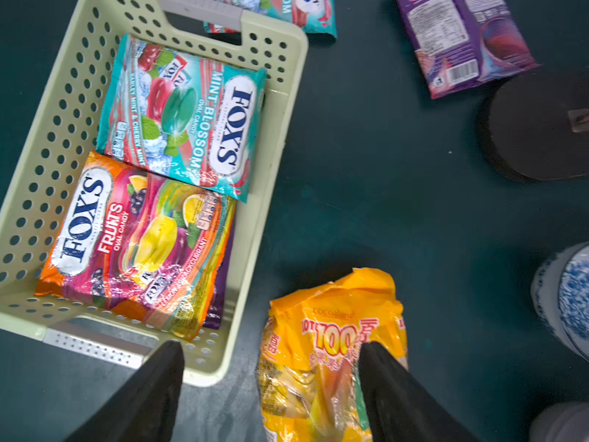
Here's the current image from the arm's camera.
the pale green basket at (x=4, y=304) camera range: 20 centimeters
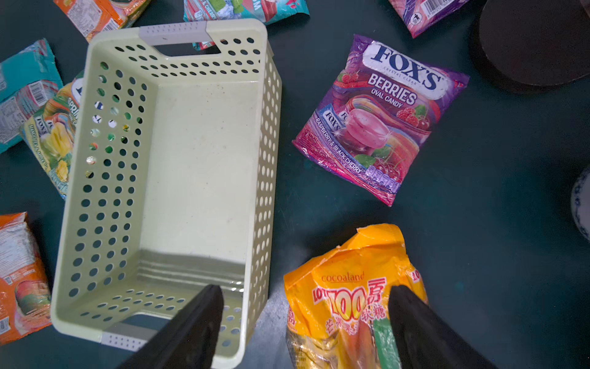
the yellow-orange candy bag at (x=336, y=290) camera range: 20 centimeters
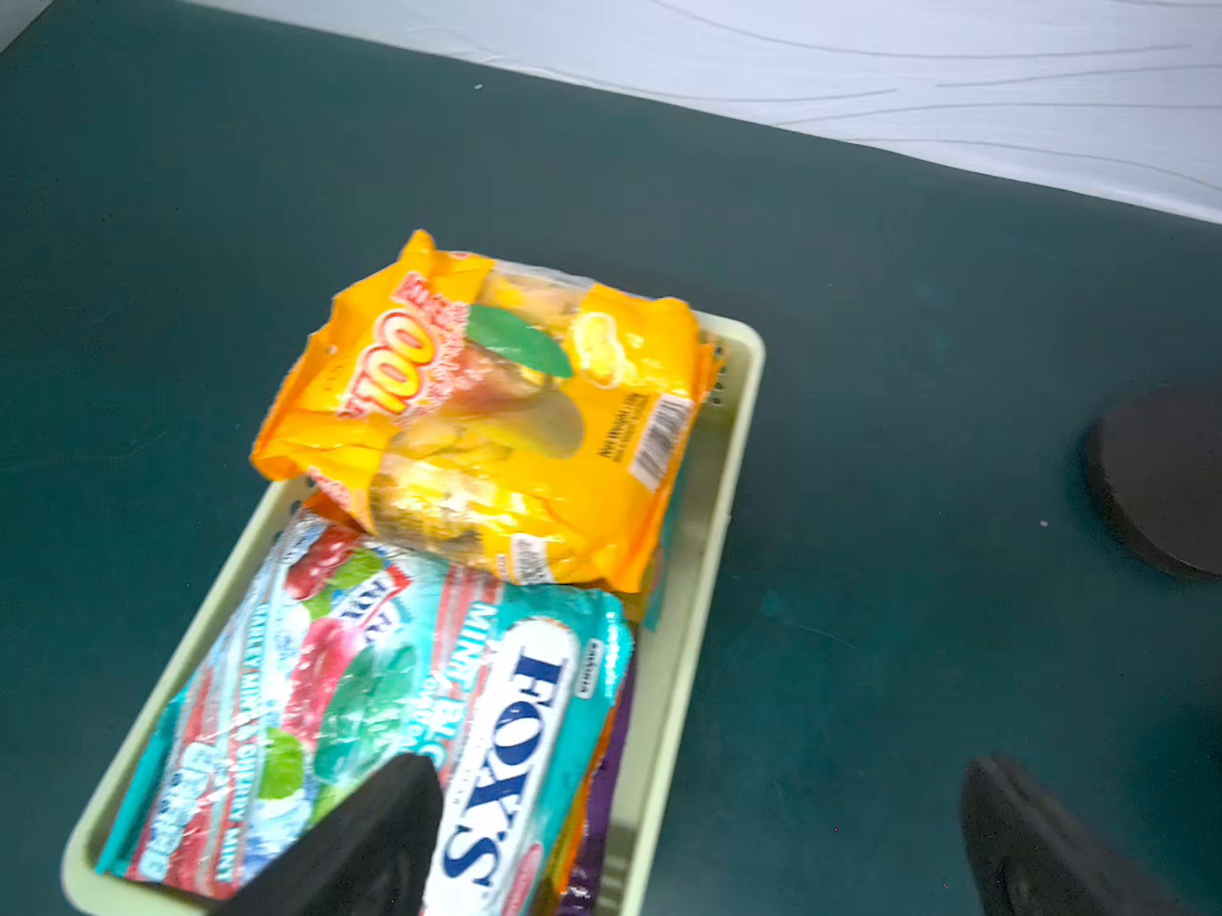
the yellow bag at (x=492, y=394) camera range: 25 centimeters
